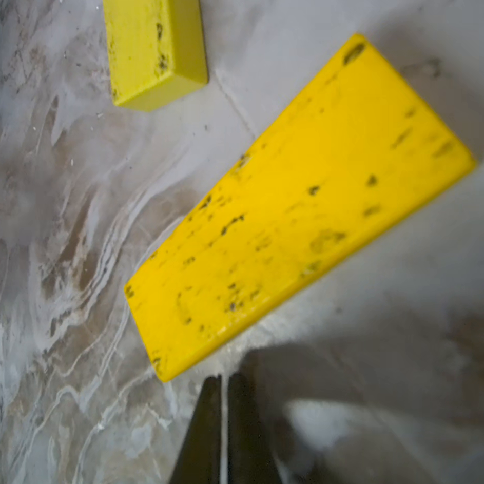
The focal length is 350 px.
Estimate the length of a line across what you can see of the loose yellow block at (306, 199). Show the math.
Real size ≈ 8.8 cm
Edge pixels: (146, 348), (419, 96)
Apparent size = √((419 - 146)² + (348 - 96)²) = 372 px
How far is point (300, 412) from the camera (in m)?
0.09
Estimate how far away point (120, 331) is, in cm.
13.2
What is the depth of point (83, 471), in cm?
15.1
